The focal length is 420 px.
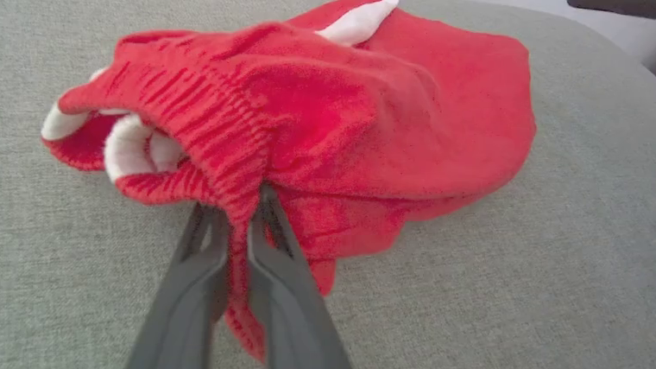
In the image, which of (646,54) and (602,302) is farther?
(646,54)

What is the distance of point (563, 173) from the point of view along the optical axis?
0.878ft

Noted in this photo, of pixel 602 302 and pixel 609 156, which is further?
pixel 609 156

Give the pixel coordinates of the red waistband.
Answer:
[212,129]

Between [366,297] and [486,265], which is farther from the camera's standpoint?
[486,265]

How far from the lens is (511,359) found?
18.8 cm

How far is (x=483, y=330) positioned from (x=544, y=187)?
0.335ft

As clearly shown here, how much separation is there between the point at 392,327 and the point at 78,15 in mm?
222

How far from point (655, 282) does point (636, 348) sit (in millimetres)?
47

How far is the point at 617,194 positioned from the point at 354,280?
189 millimetres

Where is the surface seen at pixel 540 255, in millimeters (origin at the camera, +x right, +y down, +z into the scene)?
(99, 33, 225)

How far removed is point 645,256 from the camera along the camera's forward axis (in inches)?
10.09

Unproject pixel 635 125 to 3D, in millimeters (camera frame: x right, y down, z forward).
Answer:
(217, -43, 334)

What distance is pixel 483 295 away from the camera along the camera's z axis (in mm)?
198

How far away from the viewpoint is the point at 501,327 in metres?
0.193

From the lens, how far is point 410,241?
0.196 metres

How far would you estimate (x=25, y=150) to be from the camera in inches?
5.84

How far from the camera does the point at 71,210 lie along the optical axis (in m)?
0.143
